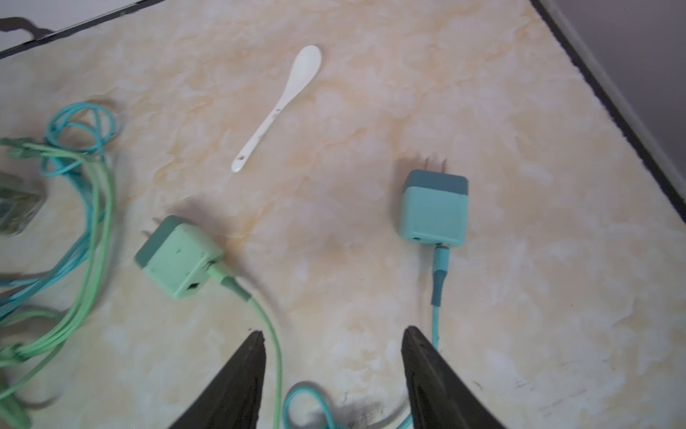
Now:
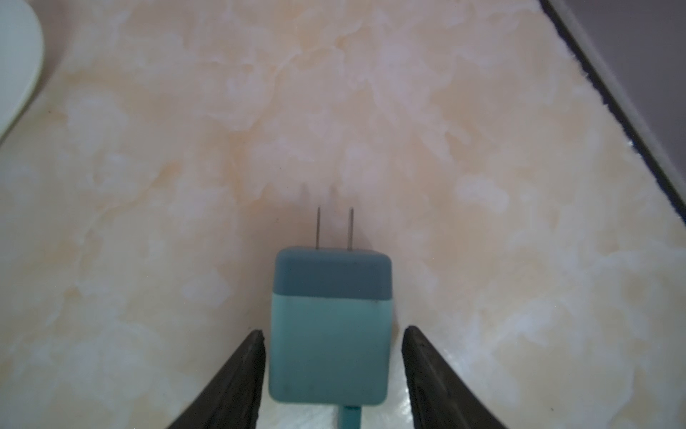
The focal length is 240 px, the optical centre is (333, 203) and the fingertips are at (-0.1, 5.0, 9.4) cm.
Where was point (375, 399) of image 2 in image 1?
[462, 241]
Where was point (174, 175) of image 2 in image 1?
[362, 133]
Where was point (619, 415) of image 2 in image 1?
[620, 322]
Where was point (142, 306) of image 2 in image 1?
[338, 191]
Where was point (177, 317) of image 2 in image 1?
[355, 201]
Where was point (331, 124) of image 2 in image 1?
[447, 122]
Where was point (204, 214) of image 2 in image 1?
[375, 154]
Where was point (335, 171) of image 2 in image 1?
[448, 146]
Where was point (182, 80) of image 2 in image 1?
[372, 90]
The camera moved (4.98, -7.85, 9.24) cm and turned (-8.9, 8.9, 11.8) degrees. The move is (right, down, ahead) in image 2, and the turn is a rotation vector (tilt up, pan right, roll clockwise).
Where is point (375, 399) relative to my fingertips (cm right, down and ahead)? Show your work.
In image 1: (462, 241)
Lens distortion: small
Corrected for the turn = (462, 241) rotated by (8.9, -8.9, -11.8) degrees = (418, 181)
Disparity in y = 181 - 399 = -218 px
Pixels from centre = 181 - 203 = -22 px
Depth = (focal length × move down - pixels from centre × move ahead) / disparity = (240 × (-7.85) - (-22) × 9.24) / (-218) = (-1884 - (-203.28)) / (-218) = -1680.72 / (-218) = 7.7 cm
Right of the camera ≈ 1.4 cm
Down from the camera ≈ 5.9 cm
From the fingertips = (right, down, depth) - fingertips = (1.4, 5.9, 7.7) - (-0.1, 5.0, 9.4) = (1.5, 0.9, -1.7) cm
Would the fingertips close on that exact spot? yes
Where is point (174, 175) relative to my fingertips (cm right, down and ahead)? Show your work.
In image 1: (362, 133)
Lens distortion: small
Corrected for the turn = (362, 133) rotated by (8.9, -8.9, -11.8) degrees = (306, 90)
Disparity in x = 306 - 174 = 132 px
Pixels from centre = 306 - 333 = -27 px
Depth = (focal length × move right - pixels from centre × move ahead) / disparity = (240 × 4.98 - (-27) × 9.24) / 132 = (1195.2 - (-249.48)) / 132 = 1444.68 / 132 = 10.9 cm
Right of the camera = (x - centre x) × depth / focal length = (174 - 333) × 10.9 / 240 = -7.2 cm
Down from the camera = (y - centre y) × depth / focal length = (175 - 203) × 10.9 / 240 = -1.3 cm
From the fingertips = (right, down, depth) - fingertips = (-7.2, -1.3, 10.9) - (-0.1, 5.0, 9.4) = (-7.1, -6.3, 1.5) cm
Would the fingertips close on that exact spot? no
